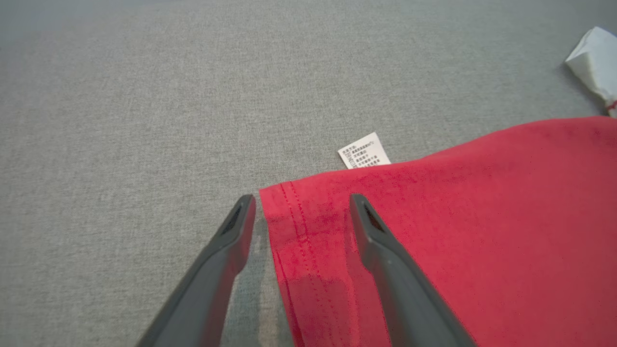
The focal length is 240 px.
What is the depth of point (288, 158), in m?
0.150
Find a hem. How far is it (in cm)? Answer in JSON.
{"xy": [289, 231], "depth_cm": 12.2}
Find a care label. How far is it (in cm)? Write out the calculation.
Location: (364, 150)
Edge pixels: (345, 165), (383, 147)
Size in pixels = sqrt((383 - 345)^2 + (165 - 147)^2) = 42 px
True size: about 2.8 cm
Depth = focal length * true size / size in pixels = 240 * 2.8 / 42 = 16.0 cm
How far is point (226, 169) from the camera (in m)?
0.146
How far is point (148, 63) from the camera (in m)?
0.196
